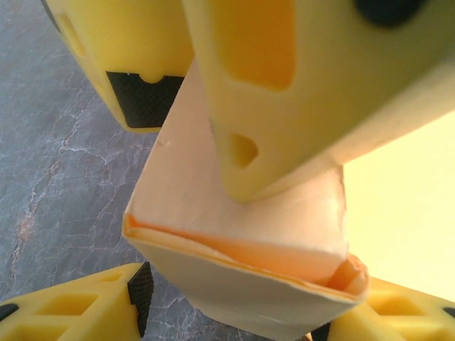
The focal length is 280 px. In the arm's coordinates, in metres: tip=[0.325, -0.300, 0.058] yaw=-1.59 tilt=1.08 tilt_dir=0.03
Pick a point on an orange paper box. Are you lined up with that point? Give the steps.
Orange paper box: pixel (242, 284)
Where the gripper would land, going straight down: (227, 274)
Gap right in the image ≈ 0.008 m
Gap up in the image ≈ -0.013 m
Image right, in the arm's axes = (cos(yaw), sin(yaw)) = (cos(-1.59), sin(-1.59)) = (-0.019, -1.000)
Image up, in the arm's axes = (-sin(yaw), cos(yaw)) = (1.000, -0.019)
Move = gap right * image right + gap up * image up = 0.008 * (-0.019, -1.000) + (-0.013) * (1.000, -0.019) = (-0.013, -0.008) m
Goal = tip + move = (0.325, -0.300) + (-0.013, -0.008) = (0.312, -0.308) m
Length of the move = sqrt((-0.013)^2 + (-0.008)^2) = 0.015 m
Lined up (within 0.02 m)? 0.015 < 0.02, so yes
